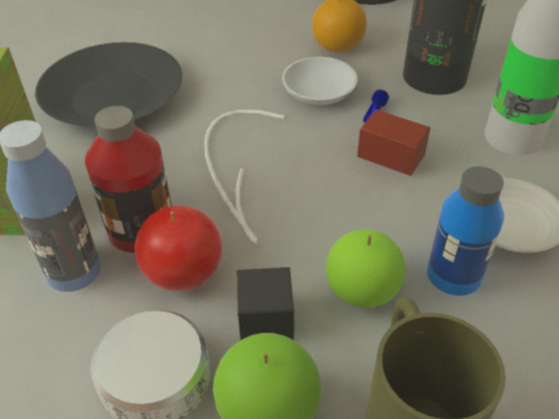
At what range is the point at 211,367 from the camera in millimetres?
491

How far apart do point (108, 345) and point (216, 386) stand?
0.310ft

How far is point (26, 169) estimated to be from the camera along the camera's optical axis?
453 mm

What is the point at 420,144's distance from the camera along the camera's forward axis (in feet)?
2.036

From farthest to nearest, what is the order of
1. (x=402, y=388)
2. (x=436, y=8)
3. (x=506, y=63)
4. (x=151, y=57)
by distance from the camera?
(x=151, y=57), (x=436, y=8), (x=506, y=63), (x=402, y=388)

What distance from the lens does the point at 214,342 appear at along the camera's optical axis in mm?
506

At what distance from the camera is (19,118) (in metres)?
0.533

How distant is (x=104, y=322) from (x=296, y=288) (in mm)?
164

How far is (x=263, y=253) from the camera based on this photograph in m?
0.570

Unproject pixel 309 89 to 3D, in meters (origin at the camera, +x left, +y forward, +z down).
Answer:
(-0.035, 0.739, -0.141)

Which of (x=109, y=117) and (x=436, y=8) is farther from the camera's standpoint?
(x=436, y=8)

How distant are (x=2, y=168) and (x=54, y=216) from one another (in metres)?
0.087

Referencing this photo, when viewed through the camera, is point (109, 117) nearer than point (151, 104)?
Yes

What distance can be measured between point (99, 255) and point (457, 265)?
314 millimetres

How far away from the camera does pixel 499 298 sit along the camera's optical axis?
534 mm

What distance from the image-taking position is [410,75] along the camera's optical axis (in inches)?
29.07

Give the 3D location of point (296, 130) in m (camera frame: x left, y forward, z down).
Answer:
(-0.018, 0.692, -0.087)
